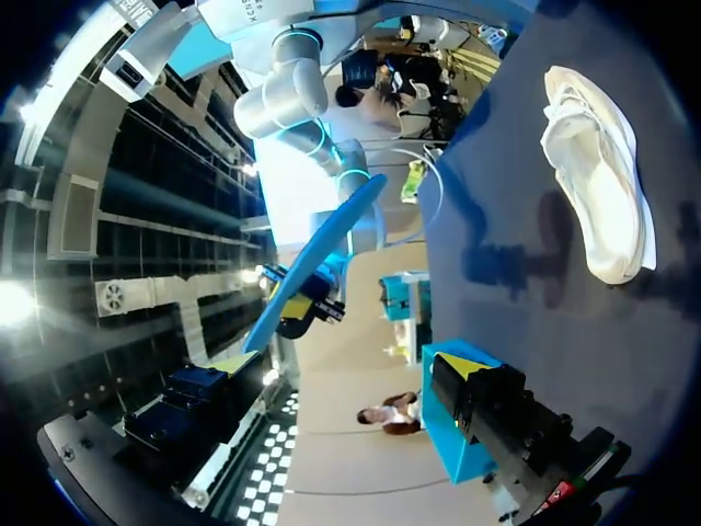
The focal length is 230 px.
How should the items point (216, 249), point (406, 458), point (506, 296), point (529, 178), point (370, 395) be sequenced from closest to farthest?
1. point (529, 178)
2. point (506, 296)
3. point (406, 458)
4. point (370, 395)
5. point (216, 249)

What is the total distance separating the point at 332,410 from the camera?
2.258 m

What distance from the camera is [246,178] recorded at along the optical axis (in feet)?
19.242

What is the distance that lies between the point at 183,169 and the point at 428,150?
478.9cm

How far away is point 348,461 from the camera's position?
162.7 centimetres

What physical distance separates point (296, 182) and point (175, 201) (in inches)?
138.56

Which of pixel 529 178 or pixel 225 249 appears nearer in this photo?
pixel 529 178

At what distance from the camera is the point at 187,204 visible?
12.759 feet

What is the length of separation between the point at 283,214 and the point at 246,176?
501.6cm

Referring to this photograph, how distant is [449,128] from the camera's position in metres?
1.669

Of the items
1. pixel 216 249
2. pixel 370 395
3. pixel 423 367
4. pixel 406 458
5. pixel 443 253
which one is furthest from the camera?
pixel 216 249

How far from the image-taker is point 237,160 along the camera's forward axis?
5381 millimetres

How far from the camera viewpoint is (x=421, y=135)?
6.126ft

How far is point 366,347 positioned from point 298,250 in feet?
4.462

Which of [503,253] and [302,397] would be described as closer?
[503,253]

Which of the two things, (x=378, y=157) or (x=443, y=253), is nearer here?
(x=443, y=253)

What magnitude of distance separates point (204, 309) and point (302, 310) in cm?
525.5

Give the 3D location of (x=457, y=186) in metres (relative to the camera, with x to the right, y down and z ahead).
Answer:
(0.340, -0.255, 0.636)

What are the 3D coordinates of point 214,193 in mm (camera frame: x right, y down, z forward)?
(-3252, -1815, 4721)

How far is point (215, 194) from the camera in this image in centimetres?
476.5

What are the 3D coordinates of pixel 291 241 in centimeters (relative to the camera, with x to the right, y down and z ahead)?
(-53.8, -25.4, 214.5)

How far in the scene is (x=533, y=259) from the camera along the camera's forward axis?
337mm

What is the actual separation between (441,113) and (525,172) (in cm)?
182.1
